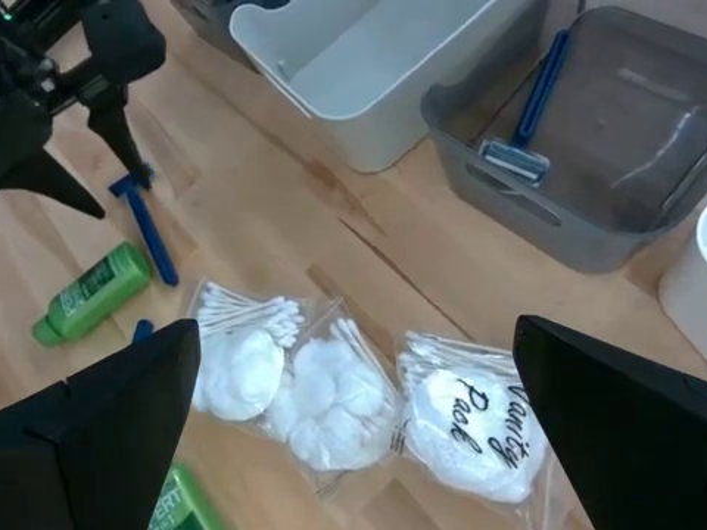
(1) Give me the depth of pixel [626, 155]. [inches]
Solution: 12.1 inches
(2) From the camera, how far is pixel [286, 47] (inches)?
Solution: 14.5 inches
(3) How much distance separates the camera from pixel [208, 240] (inches)?
Solution: 14.3 inches
(4) In terms of distance to the camera, which is greater: pixel [402, 432] or pixel [83, 284]?
Solution: pixel [83, 284]
(5) how far away is pixel [248, 65] from the camera in this shot
[inches]
Solution: 16.0 inches
(6) Find the depth of pixel [293, 368]. [inches]
Solution: 11.6 inches
